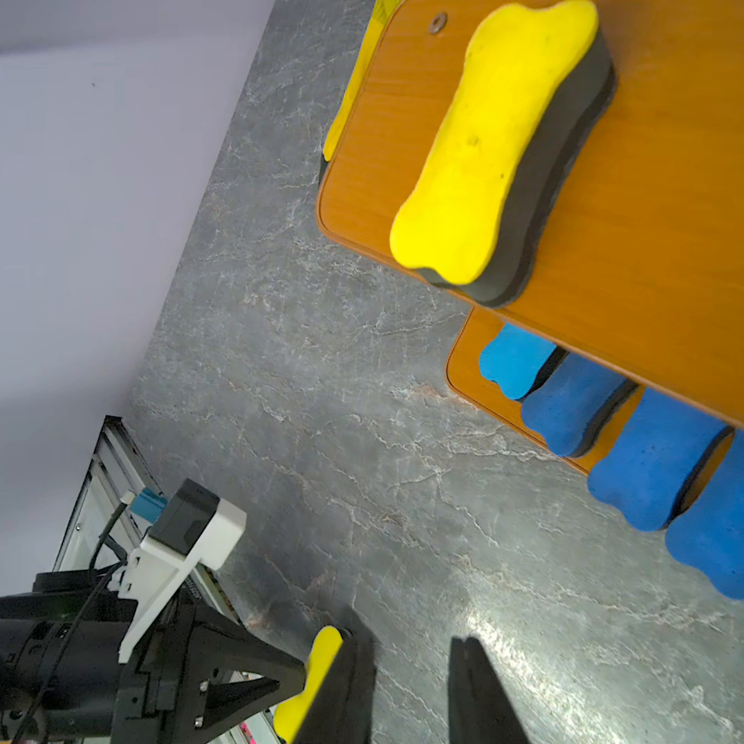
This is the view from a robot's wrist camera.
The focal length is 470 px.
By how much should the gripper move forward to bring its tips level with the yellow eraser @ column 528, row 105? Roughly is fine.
7 cm
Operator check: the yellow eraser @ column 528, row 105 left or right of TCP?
Right
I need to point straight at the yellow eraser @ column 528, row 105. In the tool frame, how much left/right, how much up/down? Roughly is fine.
Right: 3 cm; up: 10 cm
